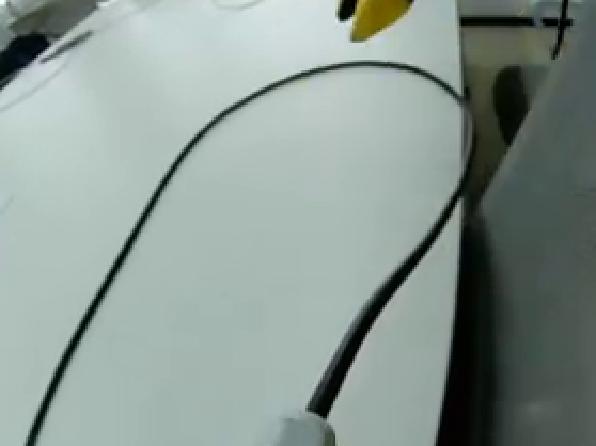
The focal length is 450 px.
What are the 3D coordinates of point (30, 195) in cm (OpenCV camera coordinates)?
(-34.8, -4.4, 51.9)

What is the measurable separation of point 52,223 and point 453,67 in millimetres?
471

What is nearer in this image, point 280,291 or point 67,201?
point 280,291

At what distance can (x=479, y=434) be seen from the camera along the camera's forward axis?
20.9 centimetres

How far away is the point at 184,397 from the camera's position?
265mm

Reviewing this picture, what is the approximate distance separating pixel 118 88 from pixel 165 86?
0.121 metres

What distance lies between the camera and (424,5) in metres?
0.585

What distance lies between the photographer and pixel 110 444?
0.251 metres

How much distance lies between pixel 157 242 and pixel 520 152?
293 millimetres

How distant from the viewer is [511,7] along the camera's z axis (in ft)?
6.249

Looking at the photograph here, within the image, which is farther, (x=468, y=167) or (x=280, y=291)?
(x=468, y=167)

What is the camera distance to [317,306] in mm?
288

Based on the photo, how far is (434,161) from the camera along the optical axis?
1.158 feet

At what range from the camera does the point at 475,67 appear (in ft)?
5.788

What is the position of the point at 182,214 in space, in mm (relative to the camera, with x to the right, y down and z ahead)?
(-102, -9, 393)

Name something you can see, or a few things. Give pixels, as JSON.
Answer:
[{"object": "black cable", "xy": [148, 210]}]

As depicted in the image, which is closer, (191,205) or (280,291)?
(280,291)

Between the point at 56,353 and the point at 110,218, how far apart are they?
15.1 cm
